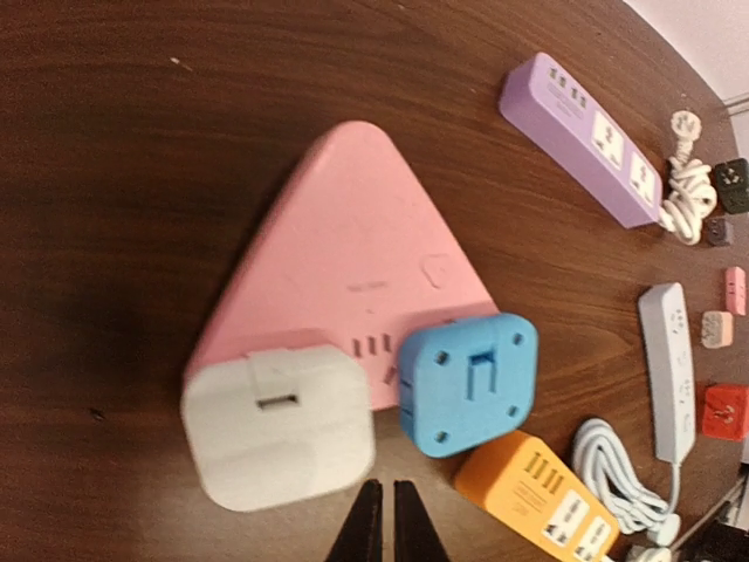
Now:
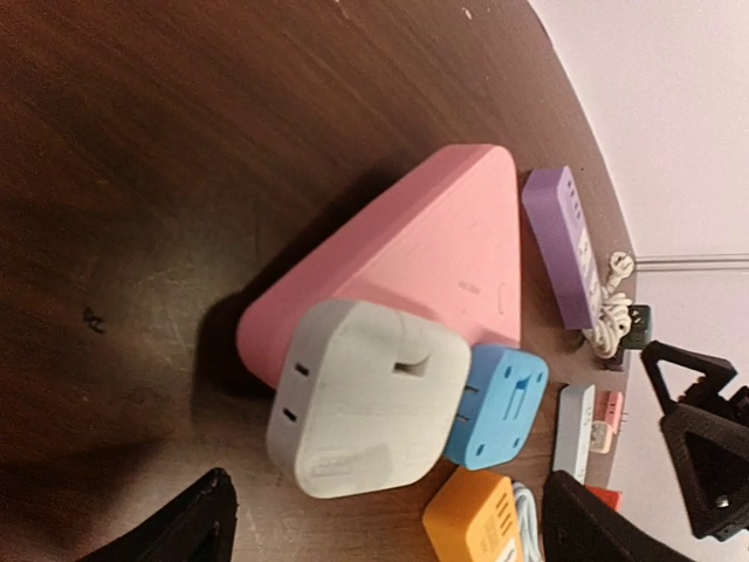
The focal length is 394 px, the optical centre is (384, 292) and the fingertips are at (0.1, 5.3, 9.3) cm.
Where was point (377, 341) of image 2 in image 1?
[230, 397]
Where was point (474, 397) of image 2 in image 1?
[409, 392]
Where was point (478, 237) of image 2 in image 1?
[355, 235]
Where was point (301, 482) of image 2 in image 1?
[223, 506]
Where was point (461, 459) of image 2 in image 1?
[421, 450]
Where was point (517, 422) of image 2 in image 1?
[500, 392]
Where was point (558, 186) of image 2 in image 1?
[531, 84]
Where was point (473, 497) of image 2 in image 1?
[492, 465]
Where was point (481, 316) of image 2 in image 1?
[403, 304]
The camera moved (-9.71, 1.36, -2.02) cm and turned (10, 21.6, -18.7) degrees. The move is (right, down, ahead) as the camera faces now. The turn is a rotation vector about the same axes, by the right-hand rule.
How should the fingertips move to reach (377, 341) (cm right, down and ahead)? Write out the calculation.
Same point in image 1: (230, 397)
Lens distortion: noticeable, but triangulation still works here
With the camera's turn undone = (230, 397) rotated by (-10, -21.6, 18.7) degrees = (-53, 412)
Shift in x = -53 - 377 = -430 px
Pixels from centre = -53 - 384 = -437 px
Depth = (focal length · move right - pixels from centre · move ahead) / shift = (394 · (-9.71) - (-437) · (-2.02)) / (-430) = (-3825.74 - 882.74) / (-430) = -4708.48 / (-430) = 10.9 cm
Right of the camera = (x - centre x) · depth / focal length = (377 - 384) · 10.9 / 394 = -0.2 cm
Down from the camera = (y - centre y) · depth / focal length = (341 - 292) · 10.9 / 394 = 1.4 cm
From the fingertips = (right, down, depth) - fingertips = (-0.2, 1.4, 10.9) - (0.1, 5.3, 9.3) = (-0.3, -3.9, 1.6) cm
Between the fingers? no
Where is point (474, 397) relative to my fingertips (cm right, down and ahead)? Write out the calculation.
Same point in image 1: (409, 392)
Lens distortion: small
With the camera's turn undone = (409, 392) rotated by (-10, -21.6, 18.7) degrees = (204, 456)
Shift in x = 204 - 474 = -270 px
Pixels from centre = 204 - 384 = -180 px
Depth = (focal length · move right - pixels from centre · move ahead) / shift = (394 · (-9.71) - (-180) · (-2.02)) / (-270) = (-3825.74 - 363.6) / (-270) = -4189.34 / (-270) = 15.5 cm
Right of the camera ≈ 3.7 cm
Down from the camera ≈ 4.3 cm
From the fingertips = (right, down, depth) - fingertips = (3.7, 4.3, 15.5) - (0.1, 5.3, 9.3) = (3.6, -1.0, 6.2) cm
Between the fingers? no
